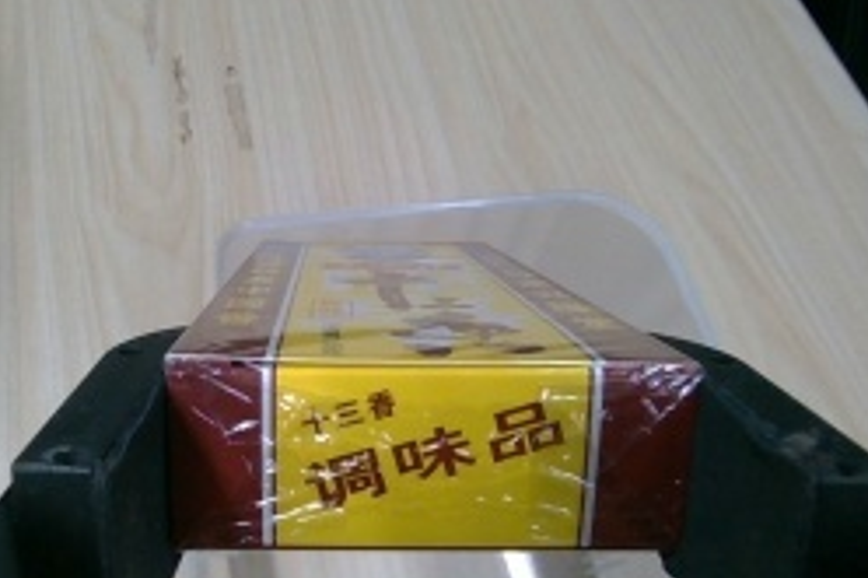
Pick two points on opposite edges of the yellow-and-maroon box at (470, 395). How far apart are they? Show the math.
True span ≈ 5.4 cm
Endpoints: (169, 395), (694, 395)
Span in pixels = 694 − 169 = 525 px
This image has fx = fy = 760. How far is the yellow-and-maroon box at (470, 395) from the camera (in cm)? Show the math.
Distance = focal length × true span / span in pixels = 760 × 5.4 / 525 = 7.8 cm
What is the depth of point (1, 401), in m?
0.269
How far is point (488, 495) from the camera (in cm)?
8.0
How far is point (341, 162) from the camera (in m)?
0.334
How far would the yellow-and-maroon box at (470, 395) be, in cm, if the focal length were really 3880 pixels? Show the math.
Distance = focal length × true span / span in pixels = 3880 × 5.4 / 525 = 39.9 cm
